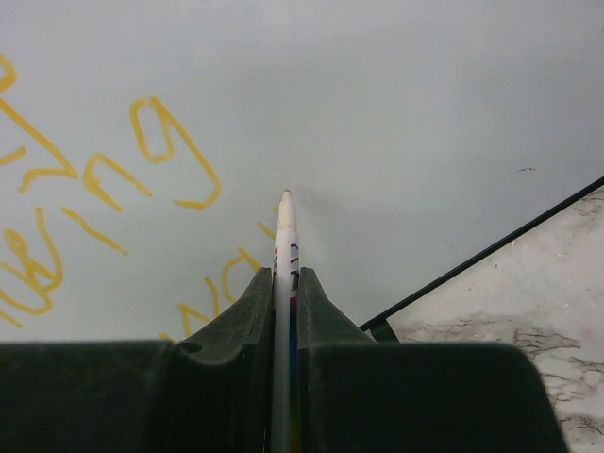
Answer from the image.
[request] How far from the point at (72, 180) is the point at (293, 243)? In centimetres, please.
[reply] 10.9 cm
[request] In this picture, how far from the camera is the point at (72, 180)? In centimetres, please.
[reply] 17.0 cm
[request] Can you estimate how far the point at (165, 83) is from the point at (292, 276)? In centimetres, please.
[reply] 9.9 cm
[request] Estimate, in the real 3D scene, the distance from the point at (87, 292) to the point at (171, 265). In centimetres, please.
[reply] 4.8 cm
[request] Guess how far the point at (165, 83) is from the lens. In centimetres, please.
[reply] 15.7 cm
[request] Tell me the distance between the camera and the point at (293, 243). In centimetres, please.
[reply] 15.3 cm
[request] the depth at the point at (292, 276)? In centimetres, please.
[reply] 13.7 cm
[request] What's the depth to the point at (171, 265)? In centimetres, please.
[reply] 20.2 cm
